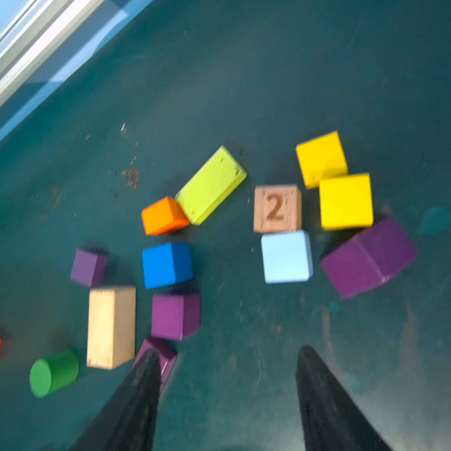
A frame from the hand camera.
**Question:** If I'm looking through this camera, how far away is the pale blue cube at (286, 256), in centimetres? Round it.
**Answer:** 18 cm

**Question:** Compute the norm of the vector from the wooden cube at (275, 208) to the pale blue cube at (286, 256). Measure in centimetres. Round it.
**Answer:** 3 cm

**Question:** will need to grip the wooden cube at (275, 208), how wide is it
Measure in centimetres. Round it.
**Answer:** 3 cm

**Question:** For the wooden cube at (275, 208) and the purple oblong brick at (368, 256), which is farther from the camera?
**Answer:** the wooden cube

